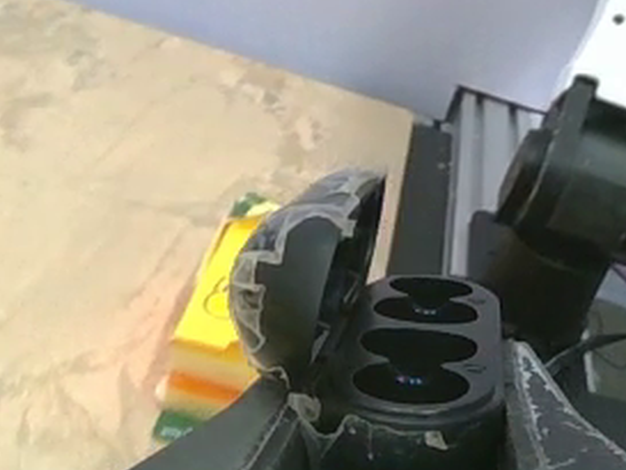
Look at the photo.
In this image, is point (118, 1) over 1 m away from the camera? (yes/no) No.
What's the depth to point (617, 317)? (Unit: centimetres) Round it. Approximately 54 cm.
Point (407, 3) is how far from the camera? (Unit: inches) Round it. Approximately 28 in.
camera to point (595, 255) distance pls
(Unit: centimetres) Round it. Approximately 44 cm.
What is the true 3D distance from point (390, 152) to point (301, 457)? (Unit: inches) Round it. Approximately 22 in.
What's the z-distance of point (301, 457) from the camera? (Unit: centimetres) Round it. Approximately 10 cm.
